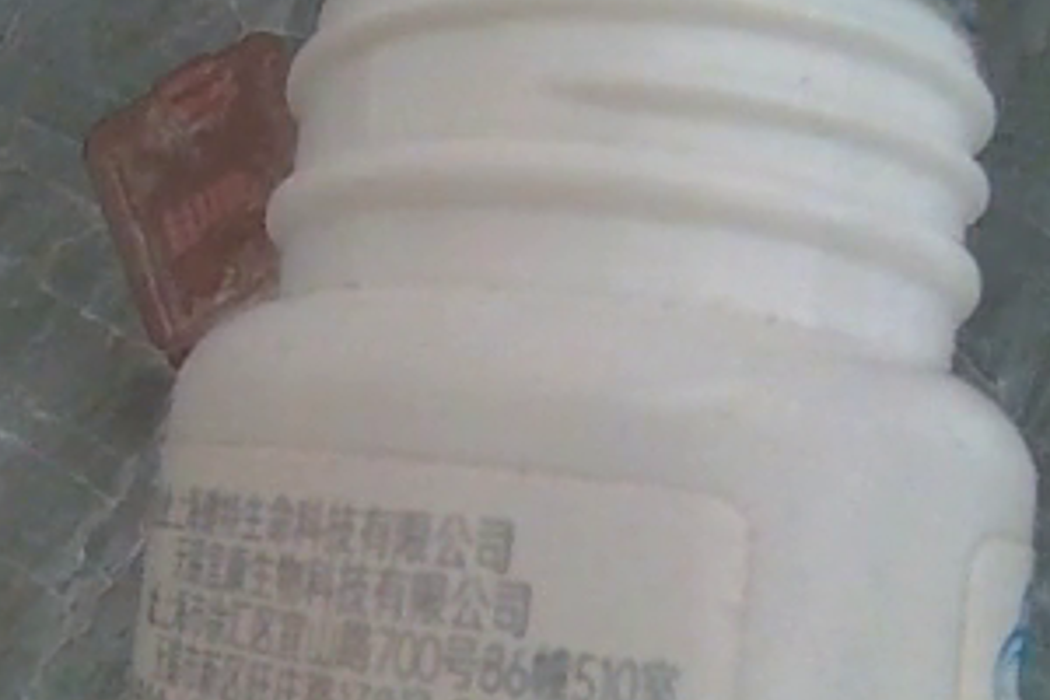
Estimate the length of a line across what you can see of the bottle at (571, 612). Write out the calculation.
Actual size ≈ 4.0 cm
Edges: (146, 569), (1016, 659)
Apparent size = sqrt((1016 - 146)^2 + (659 - 569)^2) = 875 px
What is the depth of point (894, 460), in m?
0.056
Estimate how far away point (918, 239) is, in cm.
6.2
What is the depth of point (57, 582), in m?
0.192
